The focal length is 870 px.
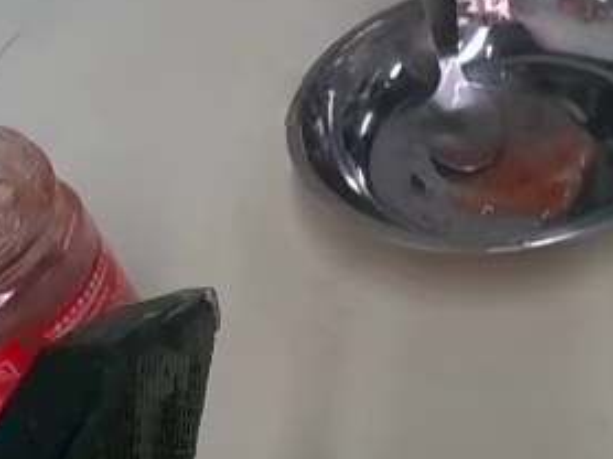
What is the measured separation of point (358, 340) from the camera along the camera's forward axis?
0.834 ft

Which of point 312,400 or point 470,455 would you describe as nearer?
point 470,455

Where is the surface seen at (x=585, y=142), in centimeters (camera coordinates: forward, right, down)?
(27.9, 9.2, -2.9)

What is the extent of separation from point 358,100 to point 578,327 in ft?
0.39

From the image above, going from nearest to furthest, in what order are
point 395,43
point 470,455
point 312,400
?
point 470,455 < point 312,400 < point 395,43

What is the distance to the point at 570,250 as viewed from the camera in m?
0.25

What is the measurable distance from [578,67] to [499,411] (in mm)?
137

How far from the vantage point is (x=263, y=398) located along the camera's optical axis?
25.0cm

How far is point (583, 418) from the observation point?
8.47 inches

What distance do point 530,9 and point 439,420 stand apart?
0.16m

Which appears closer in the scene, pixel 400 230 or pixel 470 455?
pixel 470 455

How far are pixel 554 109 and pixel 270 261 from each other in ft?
0.36

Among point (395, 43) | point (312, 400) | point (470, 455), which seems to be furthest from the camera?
point (395, 43)

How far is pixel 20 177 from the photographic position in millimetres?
215

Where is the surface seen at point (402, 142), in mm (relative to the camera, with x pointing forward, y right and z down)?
(301, 34, -30)

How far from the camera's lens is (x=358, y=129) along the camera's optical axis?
1.003ft

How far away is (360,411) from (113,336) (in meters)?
0.16

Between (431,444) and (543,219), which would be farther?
(543,219)

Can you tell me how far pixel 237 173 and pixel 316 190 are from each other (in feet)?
0.20

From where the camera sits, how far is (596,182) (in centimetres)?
26.6

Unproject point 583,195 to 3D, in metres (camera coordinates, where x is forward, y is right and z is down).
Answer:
(0.264, 0.086, -0.010)

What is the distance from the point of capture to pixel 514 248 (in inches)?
9.33

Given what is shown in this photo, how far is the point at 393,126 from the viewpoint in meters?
0.31
